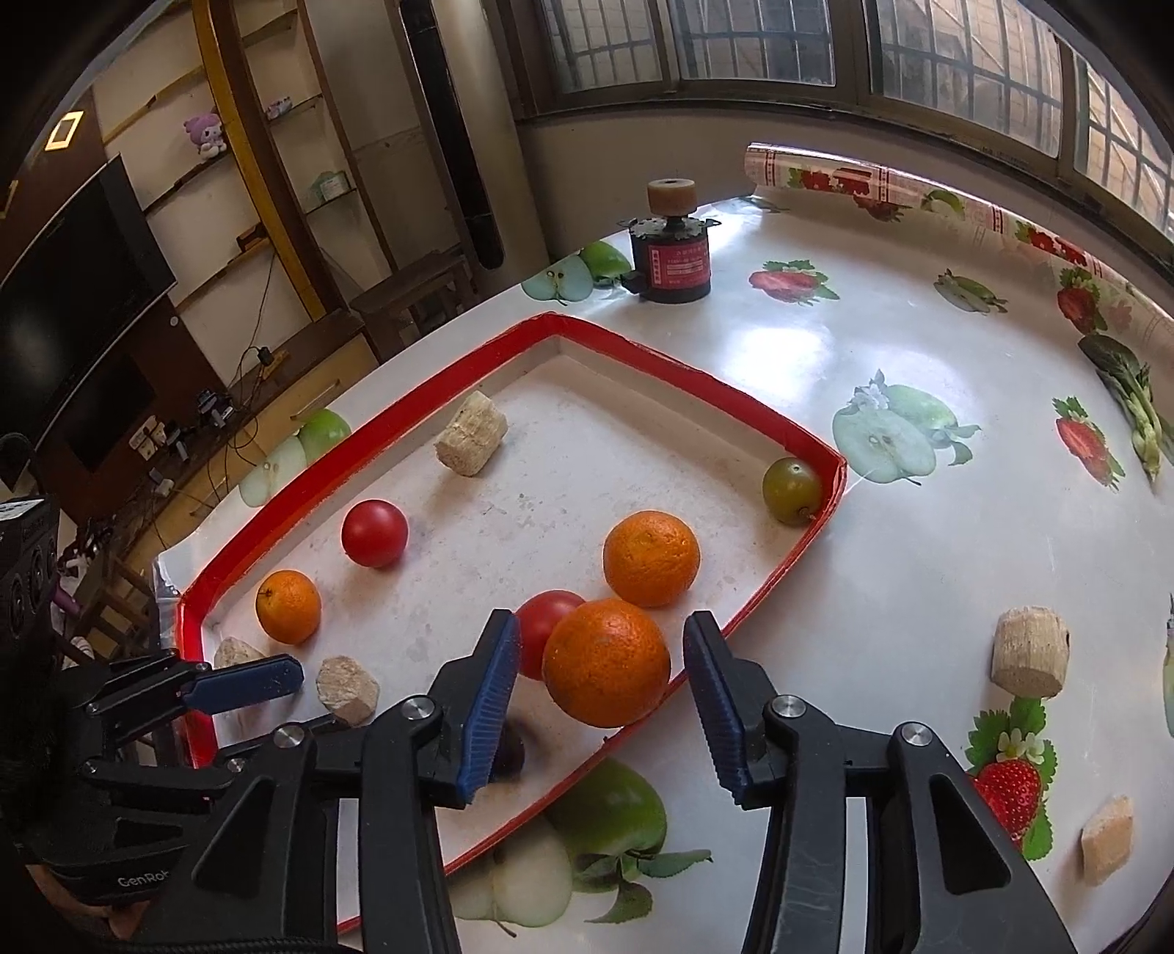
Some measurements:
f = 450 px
Answer farther or closer: relative to the camera, which way must the tray seen at (617, 428) move to reach the orange seen at (605, 660)?
closer
Is the orange seen at (605, 660) under 1.5 cm across? Return a boolean.
false
To get to the orange seen at (605, 660), what vertical direction in the photo does the tray seen at (617, 428) need to move in?
down
